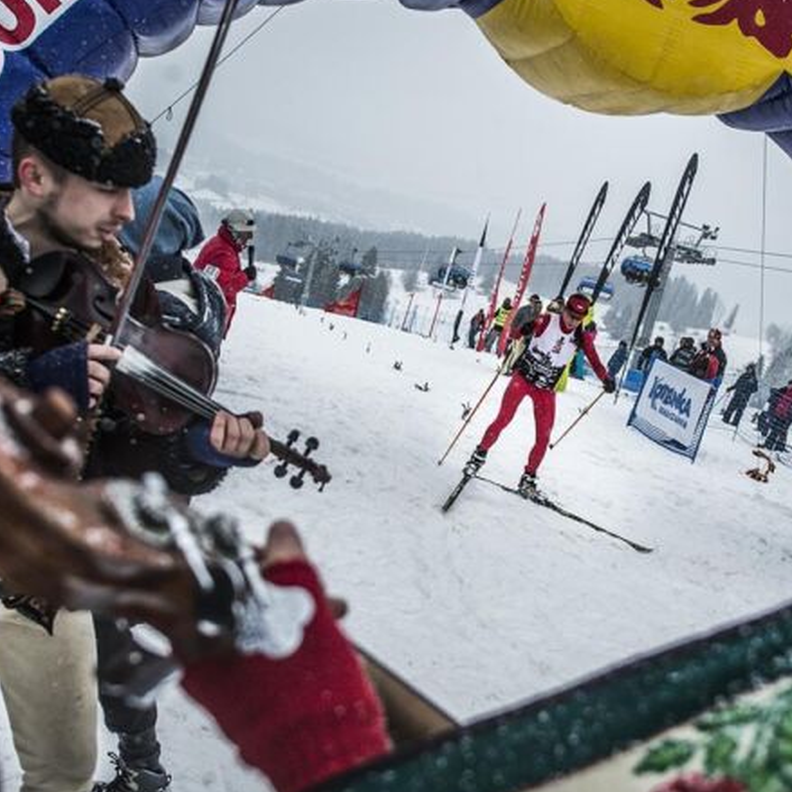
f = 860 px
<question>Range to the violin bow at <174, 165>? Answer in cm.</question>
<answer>The depth of the violin bow at <174, 165> is 111.8 cm.</answer>
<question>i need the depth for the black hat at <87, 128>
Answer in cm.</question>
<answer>Along the camera's viewing axis, the black hat at <87, 128> is 109.9 cm out.</answer>
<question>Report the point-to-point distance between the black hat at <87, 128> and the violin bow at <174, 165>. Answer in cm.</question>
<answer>Measured in 3D, the distance from the black hat at <87, 128> to the violin bow at <174, 165> is 11.4 cm.</answer>
